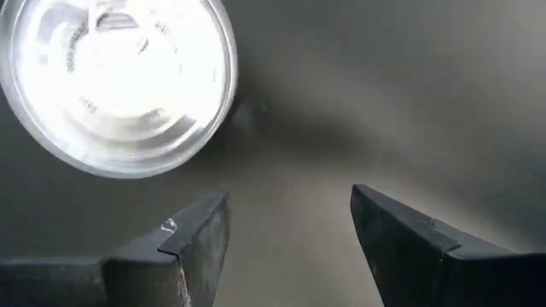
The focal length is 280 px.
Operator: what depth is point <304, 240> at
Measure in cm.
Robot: Depth: 16.1cm.
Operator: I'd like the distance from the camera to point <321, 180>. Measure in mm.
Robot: 154mm from the camera.
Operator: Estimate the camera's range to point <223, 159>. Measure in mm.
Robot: It's 150mm away.
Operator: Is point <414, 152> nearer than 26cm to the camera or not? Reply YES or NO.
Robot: YES
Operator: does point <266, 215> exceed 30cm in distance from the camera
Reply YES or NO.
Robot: NO
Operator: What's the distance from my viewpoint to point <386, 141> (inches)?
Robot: The depth is 6.0in.
